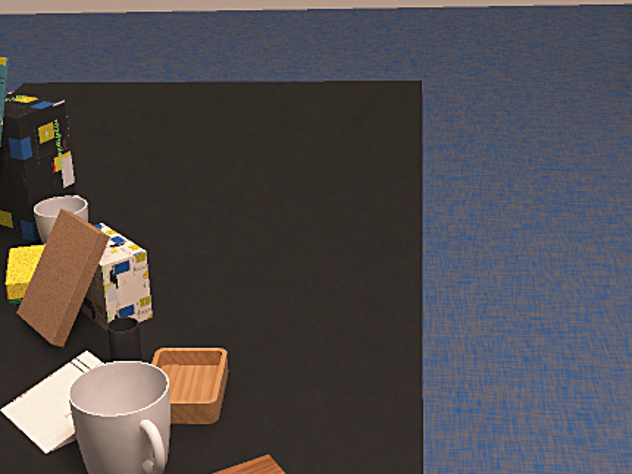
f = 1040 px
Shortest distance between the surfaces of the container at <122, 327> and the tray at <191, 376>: 21 mm
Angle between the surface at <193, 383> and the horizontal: 0°
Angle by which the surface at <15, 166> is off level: 90°
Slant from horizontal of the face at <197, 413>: 90°
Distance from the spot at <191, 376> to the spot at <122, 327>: 96 mm
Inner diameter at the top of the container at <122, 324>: 31 mm
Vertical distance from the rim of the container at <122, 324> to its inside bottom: 45 mm
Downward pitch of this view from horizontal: 25°
